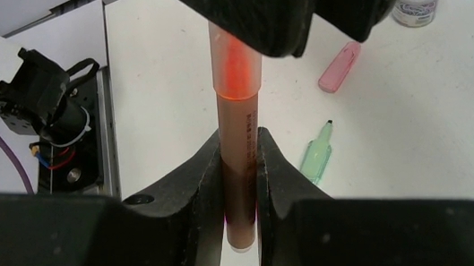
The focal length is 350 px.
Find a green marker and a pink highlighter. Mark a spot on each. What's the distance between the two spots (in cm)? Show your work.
Green marker: pixel (318, 151), depth ≈ 40.4 cm
Pink highlighter: pixel (336, 72), depth ≈ 45.7 cm
Gap in the image plane ≈ 10.0 cm
Depth gap = 45.7 - 40.4 = 5.3 cm
Straight-line distance = √(gap in the image plane² + depth gap²) = √(10.0² + 5.3²) = 11.3 cm
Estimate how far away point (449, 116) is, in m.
0.402
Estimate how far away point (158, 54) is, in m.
0.569
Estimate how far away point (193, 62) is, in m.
0.542
